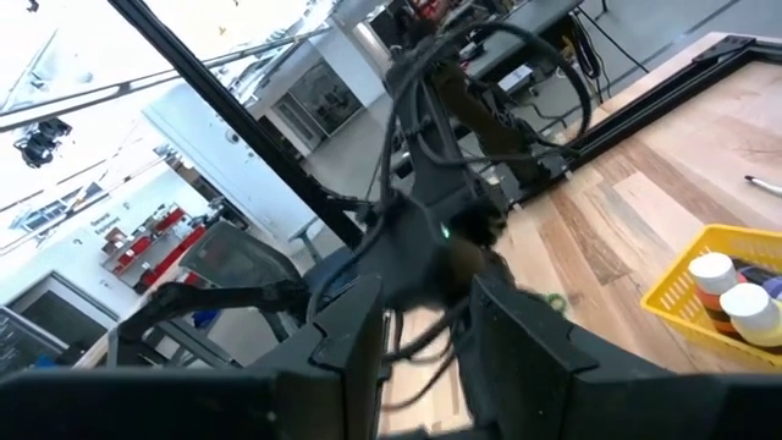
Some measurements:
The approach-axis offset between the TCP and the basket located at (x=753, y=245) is 9.1 in.
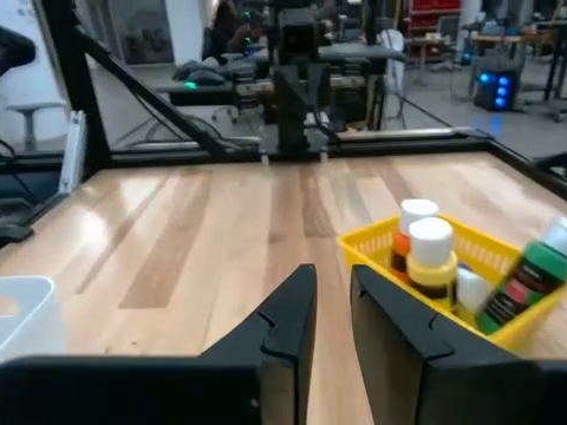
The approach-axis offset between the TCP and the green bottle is 5.4 in.
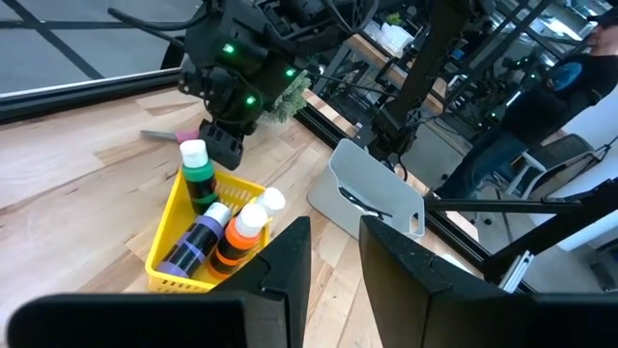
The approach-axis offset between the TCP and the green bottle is 8.9 in.
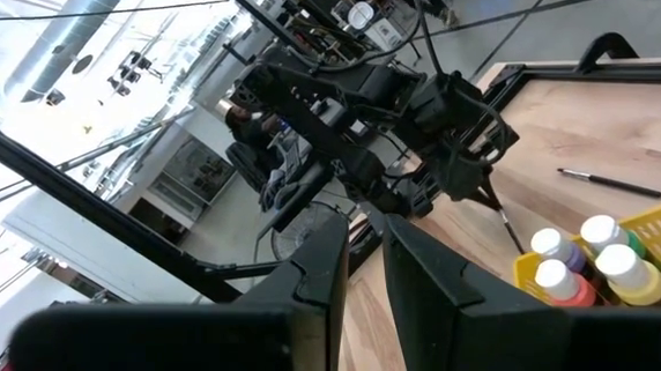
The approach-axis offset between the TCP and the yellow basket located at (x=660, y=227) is 7.5 in.
